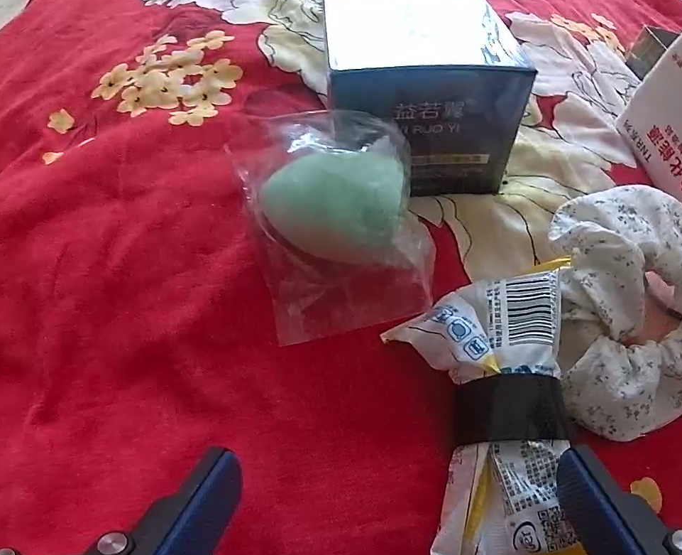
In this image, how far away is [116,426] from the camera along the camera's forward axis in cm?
13.4

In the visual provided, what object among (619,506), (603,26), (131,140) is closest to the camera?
(619,506)

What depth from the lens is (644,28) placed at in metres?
0.232

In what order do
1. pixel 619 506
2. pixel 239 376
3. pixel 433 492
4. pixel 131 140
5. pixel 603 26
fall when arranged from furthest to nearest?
pixel 603 26, pixel 131 140, pixel 239 376, pixel 433 492, pixel 619 506

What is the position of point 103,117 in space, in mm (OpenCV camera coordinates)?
(-134, -91, 207)

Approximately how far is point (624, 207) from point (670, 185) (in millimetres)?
83

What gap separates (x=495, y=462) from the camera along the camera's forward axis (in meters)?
0.107

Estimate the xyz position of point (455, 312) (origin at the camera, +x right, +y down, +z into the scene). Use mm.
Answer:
(36, 11, 134)

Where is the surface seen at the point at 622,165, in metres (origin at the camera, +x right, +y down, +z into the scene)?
(0.146, -0.065, 0.192)

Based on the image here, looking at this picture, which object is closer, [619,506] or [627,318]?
[619,506]

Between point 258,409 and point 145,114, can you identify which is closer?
point 258,409

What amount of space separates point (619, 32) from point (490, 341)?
1.139 feet

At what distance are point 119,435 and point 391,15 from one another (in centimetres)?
18.9

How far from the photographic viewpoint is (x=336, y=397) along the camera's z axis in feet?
0.471

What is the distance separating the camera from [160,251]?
16.5 centimetres

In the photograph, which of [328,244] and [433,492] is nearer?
[433,492]

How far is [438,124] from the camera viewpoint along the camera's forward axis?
0.510ft

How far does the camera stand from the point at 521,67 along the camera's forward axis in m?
0.136

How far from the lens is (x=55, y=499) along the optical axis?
0.118 m

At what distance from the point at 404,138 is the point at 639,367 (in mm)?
121

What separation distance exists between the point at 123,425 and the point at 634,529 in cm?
15.5

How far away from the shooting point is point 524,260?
0.172 meters

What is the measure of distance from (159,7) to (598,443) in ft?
1.270
